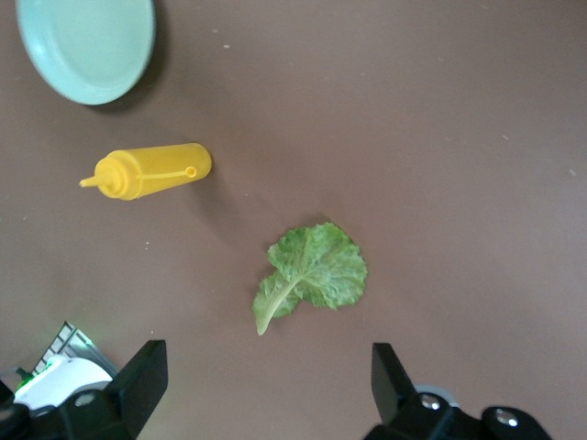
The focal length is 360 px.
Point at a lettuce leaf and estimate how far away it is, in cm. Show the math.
Position in the image: (312, 274)
Edge pixels: (259, 288), (360, 253)
Span in the image = √((360 - 259)² + (288 - 253)²) = 107 px
True span ≈ 14.0 cm
Distance = focal length × true span / span in the image = 360 × 14.0 / 107 = 47.1 cm
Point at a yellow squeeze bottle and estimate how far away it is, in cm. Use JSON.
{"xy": [151, 172], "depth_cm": 33.4}
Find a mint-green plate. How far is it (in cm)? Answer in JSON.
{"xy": [87, 46], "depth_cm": 46.1}
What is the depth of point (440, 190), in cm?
38.7
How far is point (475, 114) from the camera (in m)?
0.359
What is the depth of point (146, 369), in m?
0.129
